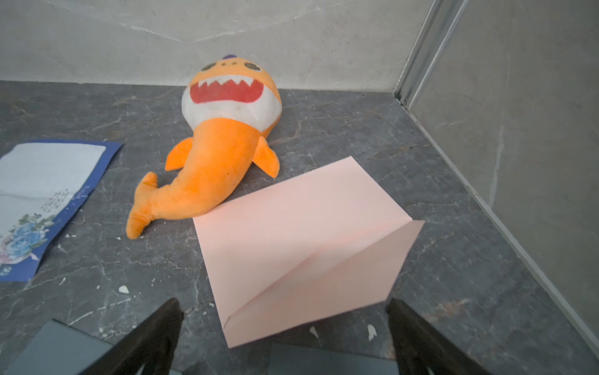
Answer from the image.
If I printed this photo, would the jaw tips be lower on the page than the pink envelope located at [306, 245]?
yes
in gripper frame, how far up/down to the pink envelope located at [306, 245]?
down: 5.4 cm
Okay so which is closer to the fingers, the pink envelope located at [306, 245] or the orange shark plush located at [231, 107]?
the pink envelope
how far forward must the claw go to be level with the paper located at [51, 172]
15.8 cm
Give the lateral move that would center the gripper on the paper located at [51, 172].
left: 27.6 cm
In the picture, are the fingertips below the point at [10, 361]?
no
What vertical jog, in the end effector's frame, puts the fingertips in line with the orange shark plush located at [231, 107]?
up: 6.1 cm
